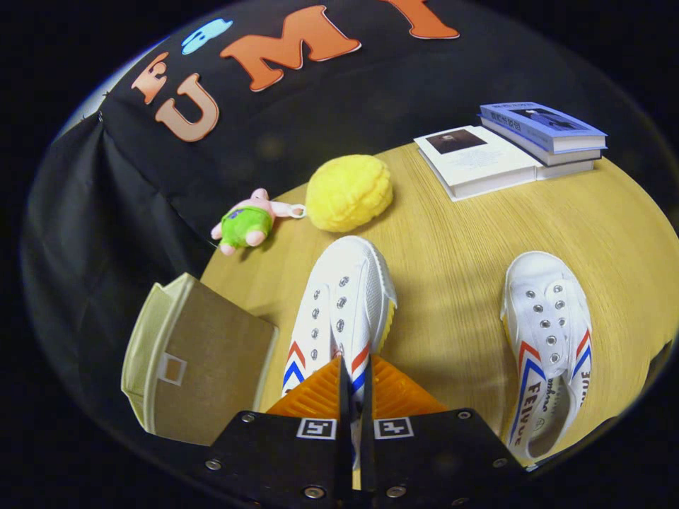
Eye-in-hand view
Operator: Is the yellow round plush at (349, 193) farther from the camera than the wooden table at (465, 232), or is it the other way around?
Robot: the yellow round plush
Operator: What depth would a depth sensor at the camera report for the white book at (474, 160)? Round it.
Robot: 0.32 m
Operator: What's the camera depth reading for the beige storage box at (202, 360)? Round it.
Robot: 0.20 m
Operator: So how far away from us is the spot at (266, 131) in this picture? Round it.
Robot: 0.65 m
